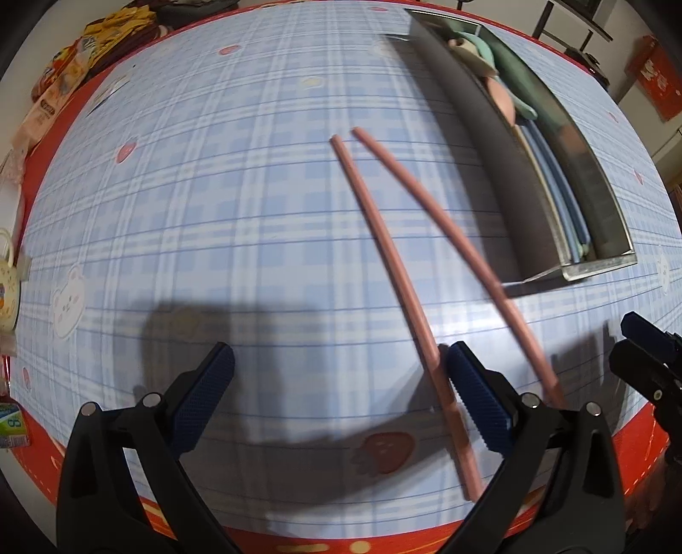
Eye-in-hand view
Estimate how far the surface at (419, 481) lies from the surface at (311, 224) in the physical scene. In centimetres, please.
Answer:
Roughly 14.2 centimetres.
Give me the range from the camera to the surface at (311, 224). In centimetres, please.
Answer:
The depth is 13.0 centimetres.
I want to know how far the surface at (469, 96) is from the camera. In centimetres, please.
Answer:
It's 12.8 centimetres away.
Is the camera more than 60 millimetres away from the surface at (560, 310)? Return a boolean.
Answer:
True
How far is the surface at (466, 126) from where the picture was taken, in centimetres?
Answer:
Roughly 14.8 centimetres from the viewpoint.
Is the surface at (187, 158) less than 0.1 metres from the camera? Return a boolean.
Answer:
False
